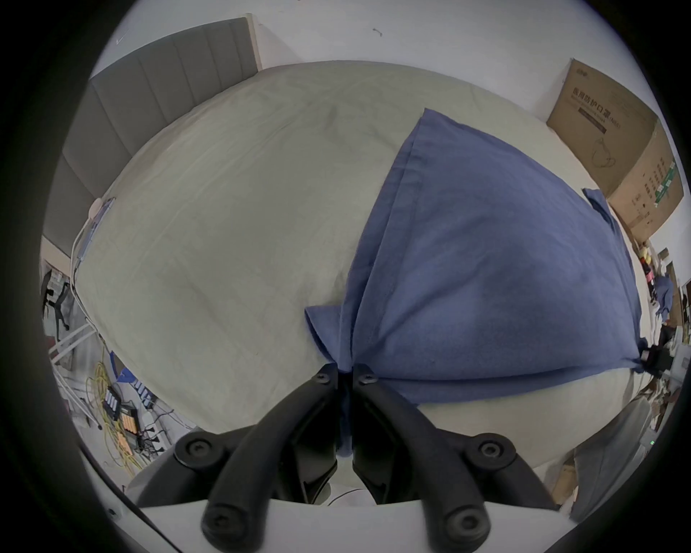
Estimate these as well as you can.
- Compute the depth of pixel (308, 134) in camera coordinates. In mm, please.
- 219 mm
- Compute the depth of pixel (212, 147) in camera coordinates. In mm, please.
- 228 mm
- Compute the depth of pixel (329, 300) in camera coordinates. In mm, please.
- 131 mm
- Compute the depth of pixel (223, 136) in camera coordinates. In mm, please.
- 240 mm
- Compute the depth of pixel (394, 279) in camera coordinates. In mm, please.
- 136 mm
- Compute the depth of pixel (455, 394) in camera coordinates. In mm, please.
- 109 mm
